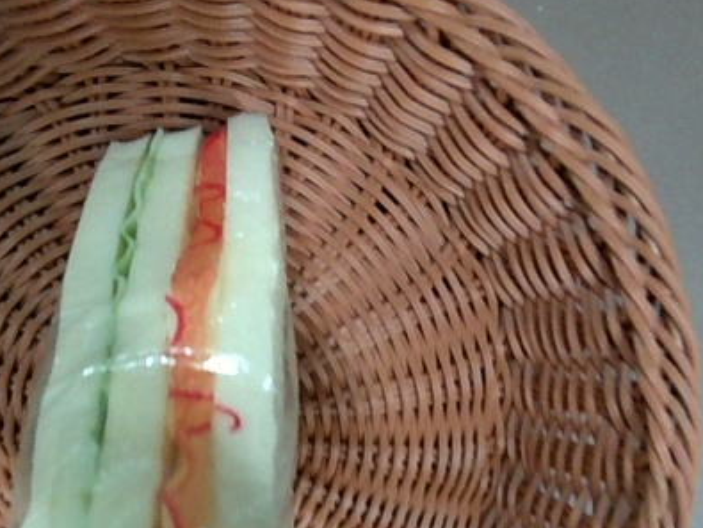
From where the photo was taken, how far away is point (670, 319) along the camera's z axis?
0.183 metres

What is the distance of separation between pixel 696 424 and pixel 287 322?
4.44 inches

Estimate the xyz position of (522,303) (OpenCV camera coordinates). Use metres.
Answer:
(0.052, 0.012, 0.214)

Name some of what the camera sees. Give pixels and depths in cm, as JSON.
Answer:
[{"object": "basket", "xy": [486, 280], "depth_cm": 21.8}]

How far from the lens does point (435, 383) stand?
0.218 metres

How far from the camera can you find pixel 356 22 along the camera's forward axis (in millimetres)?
174

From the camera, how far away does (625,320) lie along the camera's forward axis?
0.601ft

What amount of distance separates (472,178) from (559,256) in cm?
3.2

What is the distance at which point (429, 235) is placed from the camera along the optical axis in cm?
21.5

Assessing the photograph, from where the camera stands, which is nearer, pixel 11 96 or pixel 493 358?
pixel 11 96

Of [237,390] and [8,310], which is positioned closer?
[237,390]

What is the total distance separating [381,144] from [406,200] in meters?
0.018

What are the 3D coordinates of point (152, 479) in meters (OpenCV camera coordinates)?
(-0.036, 0.038, 0.118)

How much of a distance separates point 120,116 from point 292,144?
5.1 centimetres

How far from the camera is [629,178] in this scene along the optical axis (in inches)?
6.91

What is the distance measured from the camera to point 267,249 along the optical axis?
154 millimetres

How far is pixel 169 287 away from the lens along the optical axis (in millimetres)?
139

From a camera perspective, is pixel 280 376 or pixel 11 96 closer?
pixel 280 376
